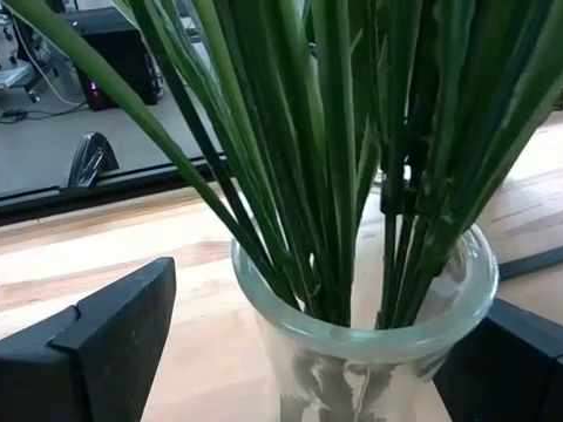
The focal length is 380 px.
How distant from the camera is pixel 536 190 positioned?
310mm

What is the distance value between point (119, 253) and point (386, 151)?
24.6 cm

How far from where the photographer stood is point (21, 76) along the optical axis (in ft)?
8.719

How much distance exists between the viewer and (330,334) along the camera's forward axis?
6.8cm

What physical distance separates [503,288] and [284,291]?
0.682ft

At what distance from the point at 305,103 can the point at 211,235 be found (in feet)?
0.748

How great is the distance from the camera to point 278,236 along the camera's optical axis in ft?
0.252

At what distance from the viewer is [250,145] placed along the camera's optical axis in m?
0.068

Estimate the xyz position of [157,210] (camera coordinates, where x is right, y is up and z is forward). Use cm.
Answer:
(-10.1, 0.0, 30.5)

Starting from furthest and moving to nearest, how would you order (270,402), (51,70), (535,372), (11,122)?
(51,70)
(11,122)
(270,402)
(535,372)

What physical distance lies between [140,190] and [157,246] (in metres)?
0.070

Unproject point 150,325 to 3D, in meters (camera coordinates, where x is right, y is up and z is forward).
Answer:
(-0.030, -0.026, 0.086)

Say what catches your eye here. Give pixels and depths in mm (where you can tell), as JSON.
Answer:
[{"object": "green stems", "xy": [316, 154], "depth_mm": 67}, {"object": "clear glass vase", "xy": [365, 334]}]

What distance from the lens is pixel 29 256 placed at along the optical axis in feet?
0.886

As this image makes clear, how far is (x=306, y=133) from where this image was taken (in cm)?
6.5

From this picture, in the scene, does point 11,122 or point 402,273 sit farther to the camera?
point 11,122

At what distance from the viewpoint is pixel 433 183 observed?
0.065 m

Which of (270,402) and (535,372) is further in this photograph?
(270,402)
